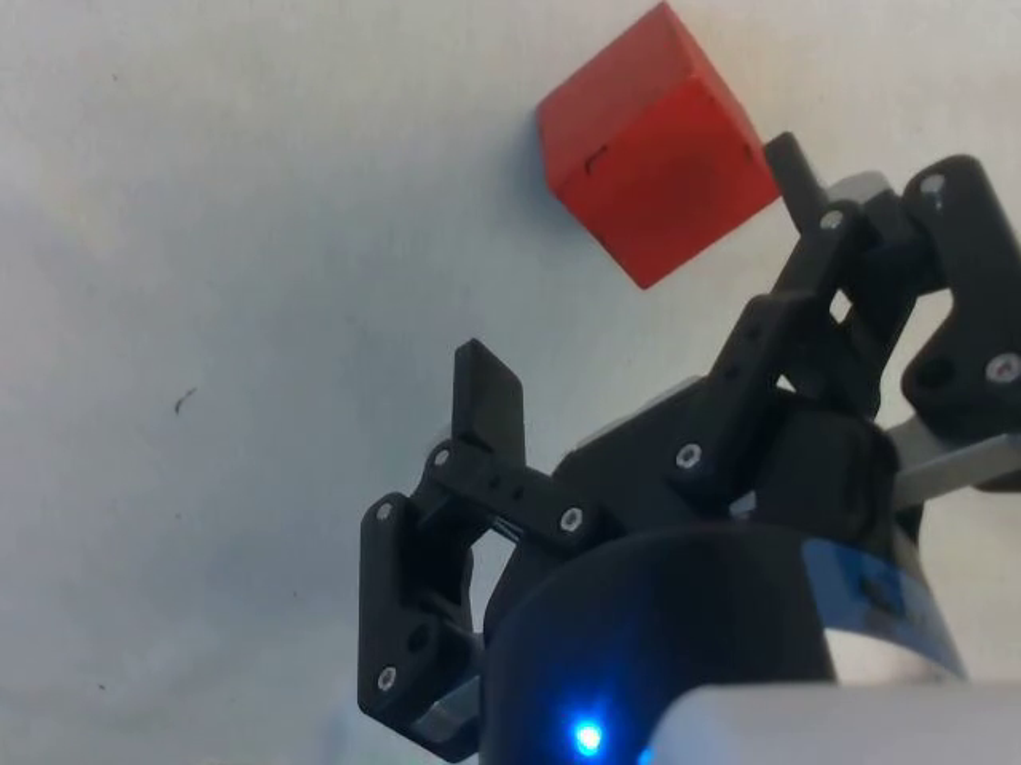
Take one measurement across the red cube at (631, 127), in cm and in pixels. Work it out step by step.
True size ≈ 6.7 cm
Edge pixels: (586, 65), (715, 241)
Size in the image = √((715 − 586)² + (241 − 65)²) = 218 px
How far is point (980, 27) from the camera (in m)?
0.296
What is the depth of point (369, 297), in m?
0.353
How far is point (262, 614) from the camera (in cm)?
47.6
